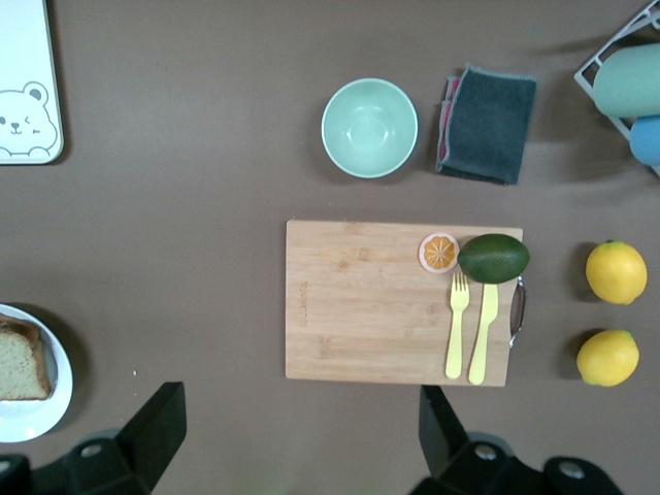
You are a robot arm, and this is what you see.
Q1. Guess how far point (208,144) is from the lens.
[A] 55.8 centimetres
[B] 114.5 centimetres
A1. [A]

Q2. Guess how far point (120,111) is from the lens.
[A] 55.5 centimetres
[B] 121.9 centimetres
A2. [A]

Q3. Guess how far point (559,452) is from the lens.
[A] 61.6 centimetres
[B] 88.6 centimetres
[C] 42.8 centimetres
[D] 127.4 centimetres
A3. [A]

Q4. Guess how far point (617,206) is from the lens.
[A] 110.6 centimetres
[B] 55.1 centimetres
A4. [B]

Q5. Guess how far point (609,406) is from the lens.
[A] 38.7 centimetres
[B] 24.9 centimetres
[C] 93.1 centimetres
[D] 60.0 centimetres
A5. [D]

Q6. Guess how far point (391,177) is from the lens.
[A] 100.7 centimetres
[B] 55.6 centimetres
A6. [B]

